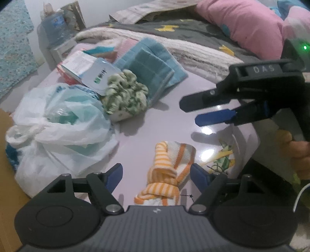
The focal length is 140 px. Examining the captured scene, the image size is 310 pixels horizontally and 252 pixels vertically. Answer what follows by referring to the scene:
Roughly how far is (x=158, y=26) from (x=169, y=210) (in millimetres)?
569

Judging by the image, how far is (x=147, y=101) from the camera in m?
0.258

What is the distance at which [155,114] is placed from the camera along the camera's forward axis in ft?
0.840

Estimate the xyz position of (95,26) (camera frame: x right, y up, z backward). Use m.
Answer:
(-0.308, 0.539, -0.536)

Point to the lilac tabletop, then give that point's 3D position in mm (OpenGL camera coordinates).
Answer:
(170, 116), at (25, 27, -249)

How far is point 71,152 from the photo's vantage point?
6.87 inches

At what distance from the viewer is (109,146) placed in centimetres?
20.8

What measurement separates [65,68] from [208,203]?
39.2cm

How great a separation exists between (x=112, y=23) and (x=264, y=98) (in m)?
0.643

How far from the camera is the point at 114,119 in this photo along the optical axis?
23.3cm

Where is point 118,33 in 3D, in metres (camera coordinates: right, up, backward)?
(-0.124, 0.323, -0.383)

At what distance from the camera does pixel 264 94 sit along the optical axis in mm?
109

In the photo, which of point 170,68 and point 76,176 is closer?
point 76,176

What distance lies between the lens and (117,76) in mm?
219

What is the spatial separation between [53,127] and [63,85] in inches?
4.30

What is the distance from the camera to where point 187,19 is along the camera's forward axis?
0.491 m

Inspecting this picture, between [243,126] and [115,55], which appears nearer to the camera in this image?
[243,126]

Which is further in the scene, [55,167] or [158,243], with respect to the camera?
[55,167]
